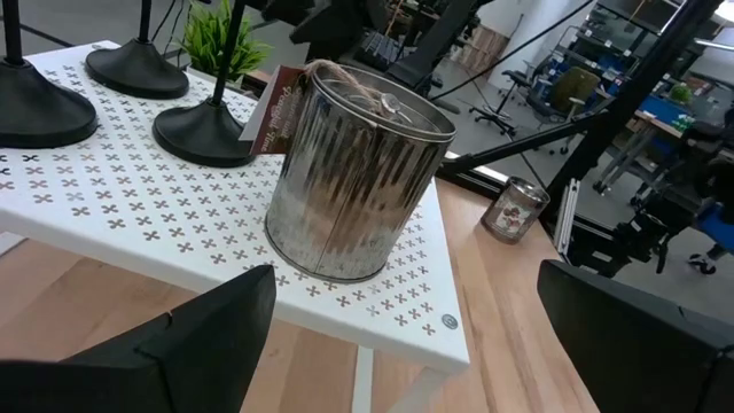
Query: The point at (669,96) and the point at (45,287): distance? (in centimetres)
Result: 518.9
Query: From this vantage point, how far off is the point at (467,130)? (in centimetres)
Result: 358.9
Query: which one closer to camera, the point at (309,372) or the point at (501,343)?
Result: point at (309,372)
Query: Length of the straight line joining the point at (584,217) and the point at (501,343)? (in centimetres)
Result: 55.3
